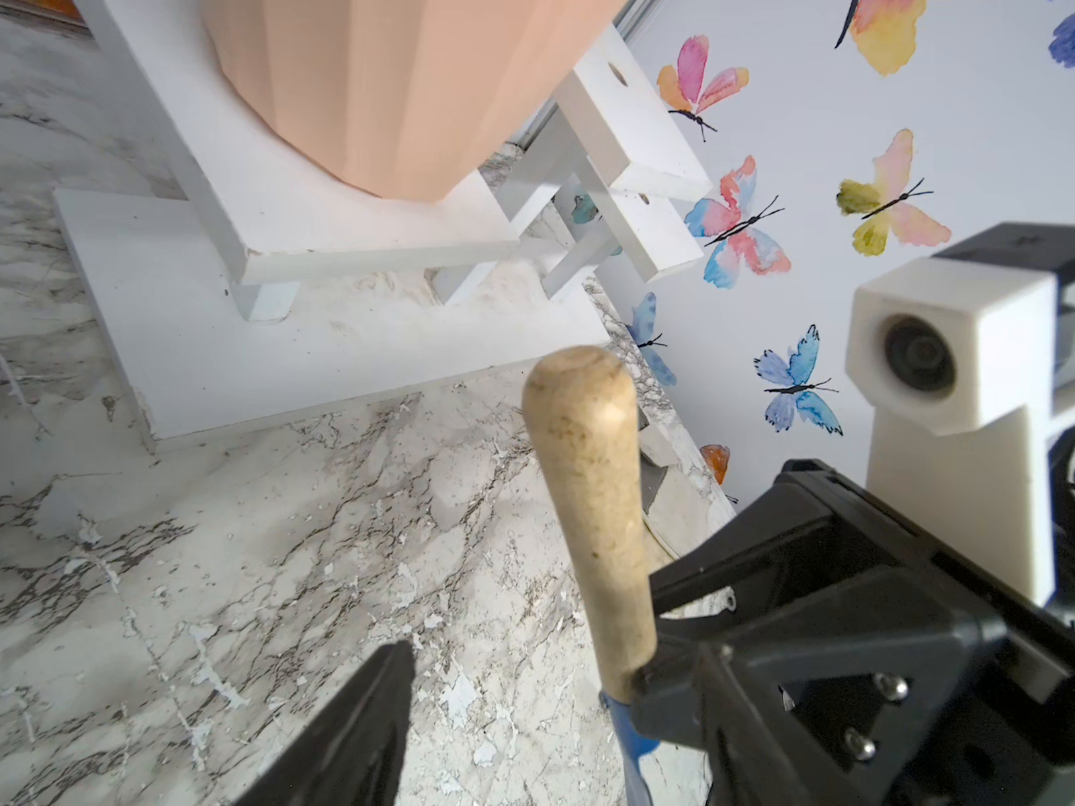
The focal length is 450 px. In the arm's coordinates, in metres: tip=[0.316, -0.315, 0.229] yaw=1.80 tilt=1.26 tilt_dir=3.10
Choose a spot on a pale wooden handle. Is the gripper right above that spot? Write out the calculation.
Pale wooden handle: pixel (571, 379)
Spot straight below the gripper: (272, 749)
Offset right in the image ≈ -0.033 m (measured in the arm's xy plane; from this camera angle, the point appears right of the landing spot)
Offset up in the image ≈ 0.027 m
Image right, in the arm's axes = (cos(yaw), sin(yaw)) = (cos(1.80), sin(1.80)) = (-0.227, 0.974)
Image up, in the arm's axes = (-sin(yaw), cos(yaw)) = (-0.974, -0.227)
Move = offset right × image right + offset up × image up = -0.033 × (-0.227, 0.974) + 0.027 × (-0.974, -0.227) = (-0.019, -0.038) m
New position = tip + move = (0.316, -0.315) + (-0.019, -0.038) = (0.297, -0.353) m
Distance to move = √((-0.019)² + (-0.038)²) = 0.042 m
Lined up (within 0.02 m)? 0.042 ≥ 0.02, so no
